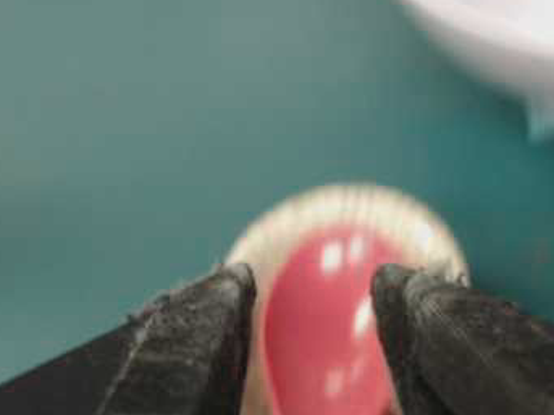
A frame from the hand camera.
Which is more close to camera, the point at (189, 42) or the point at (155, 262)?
The point at (155, 262)
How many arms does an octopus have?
Eight arms
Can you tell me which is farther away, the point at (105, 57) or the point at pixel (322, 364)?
The point at (105, 57)
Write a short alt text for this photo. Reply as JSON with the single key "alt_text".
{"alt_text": "Two dark gripper fingers above a glossy pinkish-red oval and a round beige item on a teal surface"}
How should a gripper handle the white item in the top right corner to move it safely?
Grip it gently by the rim and keep it level while lifting.
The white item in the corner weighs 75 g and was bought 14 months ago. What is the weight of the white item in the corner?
The white item in the corner weighs 75 g.
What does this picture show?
A blurry close-up shows two dark gripper fingers over a shiny pinkish-red oval with a round, pale beige item around it, on a teal surface with a white item in the corner.
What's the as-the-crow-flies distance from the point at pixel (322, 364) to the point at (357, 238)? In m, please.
0.036 m
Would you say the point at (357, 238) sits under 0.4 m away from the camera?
Yes
